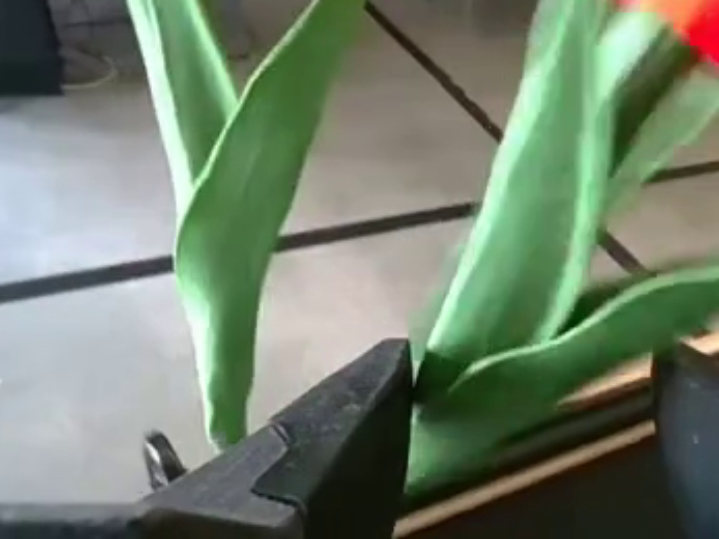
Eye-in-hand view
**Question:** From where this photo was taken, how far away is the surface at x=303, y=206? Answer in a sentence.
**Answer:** The surface at x=303, y=206 lies at roughly 208 centimeters from the camera.

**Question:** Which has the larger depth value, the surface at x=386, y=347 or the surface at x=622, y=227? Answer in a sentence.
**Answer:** Looking at the surface at x=386, y=347 and the surface at x=622, y=227, the one further back is the surface at x=622, y=227.

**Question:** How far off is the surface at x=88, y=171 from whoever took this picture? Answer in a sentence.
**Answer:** Along the camera's viewing axis, the surface at x=88, y=171 is 217 centimeters out.

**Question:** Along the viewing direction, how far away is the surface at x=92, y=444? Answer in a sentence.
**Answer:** The distance from the camera to the surface at x=92, y=444 is 142 centimeters.

